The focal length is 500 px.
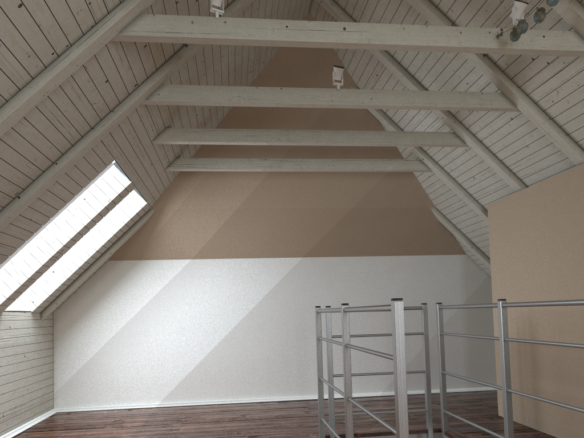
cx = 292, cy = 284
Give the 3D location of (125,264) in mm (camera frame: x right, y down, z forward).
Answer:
(-1470, -171, 4436)

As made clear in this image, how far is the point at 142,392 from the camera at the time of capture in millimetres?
4389

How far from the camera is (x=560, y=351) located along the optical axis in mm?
2928

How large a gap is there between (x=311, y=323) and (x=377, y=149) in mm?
1630

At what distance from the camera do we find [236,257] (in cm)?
455

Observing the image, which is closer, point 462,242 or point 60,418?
point 60,418

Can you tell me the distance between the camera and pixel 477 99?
2738 millimetres

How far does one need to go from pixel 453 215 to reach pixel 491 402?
5.28 feet

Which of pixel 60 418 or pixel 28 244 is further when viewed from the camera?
pixel 60 418

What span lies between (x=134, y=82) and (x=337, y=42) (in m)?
1.01

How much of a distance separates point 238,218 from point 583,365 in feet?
9.17

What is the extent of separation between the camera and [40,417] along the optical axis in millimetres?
3951

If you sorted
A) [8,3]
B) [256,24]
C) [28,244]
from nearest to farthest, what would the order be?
[8,3] → [256,24] → [28,244]

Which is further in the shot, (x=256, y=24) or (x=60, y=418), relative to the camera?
(x=60, y=418)

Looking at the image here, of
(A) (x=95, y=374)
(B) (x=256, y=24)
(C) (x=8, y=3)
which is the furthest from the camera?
(A) (x=95, y=374)

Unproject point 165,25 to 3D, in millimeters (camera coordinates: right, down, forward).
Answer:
(-492, -1005, 1952)

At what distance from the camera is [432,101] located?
2.71 meters

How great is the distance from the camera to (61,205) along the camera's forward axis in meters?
2.80

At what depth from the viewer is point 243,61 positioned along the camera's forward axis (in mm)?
3280

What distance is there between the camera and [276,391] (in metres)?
4.52

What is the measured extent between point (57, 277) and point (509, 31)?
11.2 feet

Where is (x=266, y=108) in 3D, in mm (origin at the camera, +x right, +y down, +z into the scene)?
(-195, -1351, 3860)

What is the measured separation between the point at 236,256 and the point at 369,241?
1.22 metres
